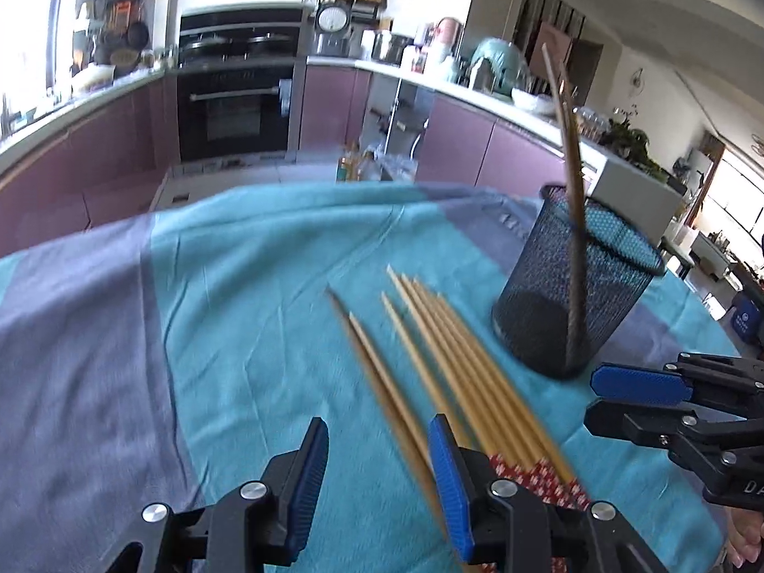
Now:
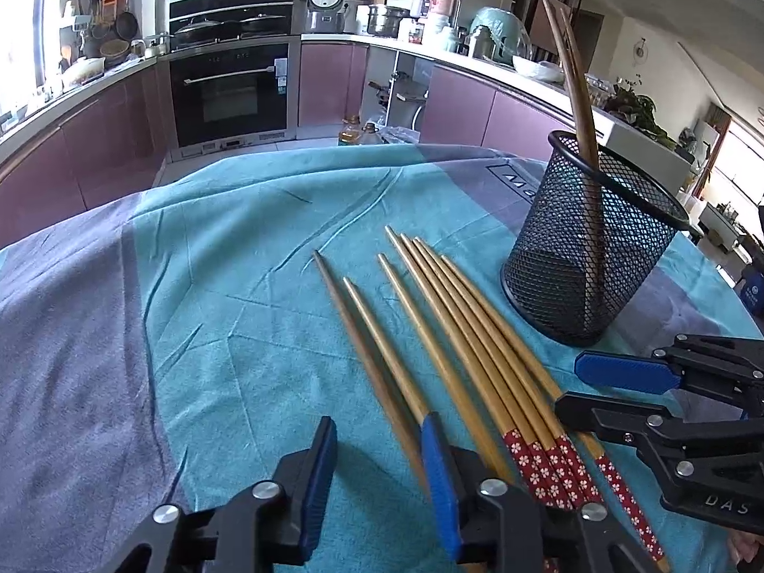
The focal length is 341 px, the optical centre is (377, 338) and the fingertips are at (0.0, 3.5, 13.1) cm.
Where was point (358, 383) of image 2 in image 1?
[363, 409]
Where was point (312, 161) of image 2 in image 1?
[320, 197]
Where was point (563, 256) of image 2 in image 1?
[549, 297]
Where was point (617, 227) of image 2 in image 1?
[597, 274]
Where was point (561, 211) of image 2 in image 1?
[549, 256]
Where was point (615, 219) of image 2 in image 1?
[595, 267]
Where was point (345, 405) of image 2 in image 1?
[351, 428]
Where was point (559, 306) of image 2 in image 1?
[544, 343]
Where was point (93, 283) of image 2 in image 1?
[113, 302]
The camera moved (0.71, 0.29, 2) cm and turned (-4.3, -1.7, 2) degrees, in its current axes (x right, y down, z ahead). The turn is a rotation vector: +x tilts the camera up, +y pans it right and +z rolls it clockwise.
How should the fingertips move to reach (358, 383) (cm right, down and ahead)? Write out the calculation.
Match in image 1: (363, 409)
Lens distortion: small
Without the rotation = (363, 409) rotated by (4.3, 1.7, -2) degrees = (375, 383)
Disparity in x = 375 − 358 = 17 px
Pixels from centre = 375 − 377 = -2 px
Depth = (focal length × move right − pixels from centre × move ahead) ÷ disparity = (341 × 0.71 − (-2) × 2) ÷ 17 = (242.11 − (-4)) ÷ 17 = 246.11 ÷ 17 = 14.5 cm
Right of the camera = (x − centre x) × depth ÷ focal length = (358 − 377) × 14.5 ÷ 341 = -0.8 cm
Down from the camera = (y − centre y) × depth ÷ focal length = (383 − 338) × 14.5 ÷ 341 = 1.9 cm
Offset = (right, down, depth) − fingertips = (-0.8, 1.9, 14.5) − (0.0, 3.5, 13.1) = (-0.8, -1.6, 1.4) cm
Between the fingers? no
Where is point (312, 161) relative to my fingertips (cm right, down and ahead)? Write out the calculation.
Match in image 1: (320, 197)
Lens distortion: too large to triangulate
Depth ≈ 25.0 cm
Right of the camera ≈ -5.4 cm
Down from the camera ≈ -14.7 cm
Offset = (right, down, depth) − fingertips = (-5.4, -14.7, 25.0) − (0.0, 3.5, 13.1) = (-5.4, -18.2, 11.9) cm
Between the fingers? no
